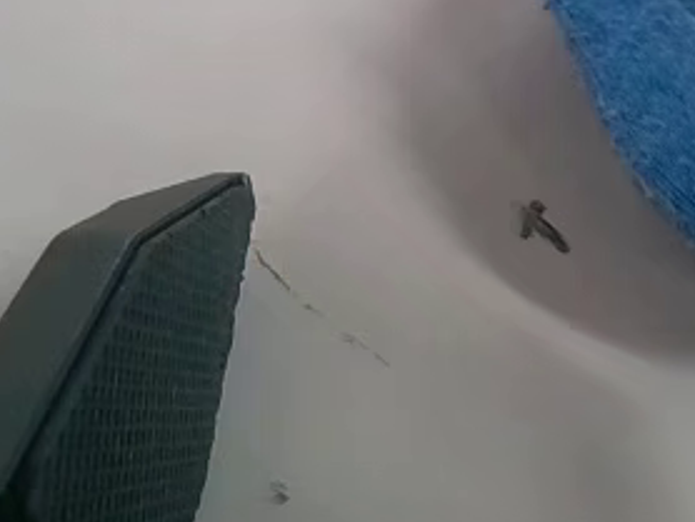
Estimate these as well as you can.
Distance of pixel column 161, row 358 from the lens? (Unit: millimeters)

79 millimeters.

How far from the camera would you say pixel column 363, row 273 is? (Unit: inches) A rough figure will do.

It's 5 inches away.

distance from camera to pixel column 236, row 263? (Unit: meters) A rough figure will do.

Roughly 0.10 meters from the viewpoint.

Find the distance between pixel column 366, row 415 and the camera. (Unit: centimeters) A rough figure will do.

Maybe 11 centimeters.

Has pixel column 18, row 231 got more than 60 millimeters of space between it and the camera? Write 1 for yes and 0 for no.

1

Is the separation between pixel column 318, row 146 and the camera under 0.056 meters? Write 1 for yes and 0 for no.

0

